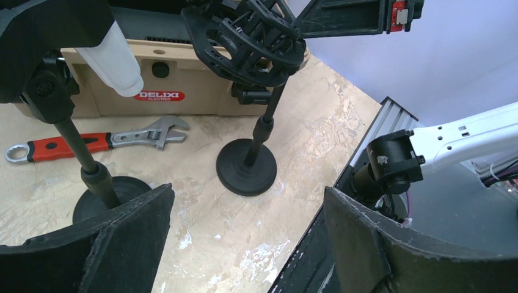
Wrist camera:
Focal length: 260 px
Q1. Horizontally in the photo, is the path from the black round-base stand seen at (x=247, y=180) to the handle to the right or to the left?
A1. left

Q2. fingertips past the black round-base stand seen at (x=247, y=180) after moving the gripper 10 cm forward?
A2. no

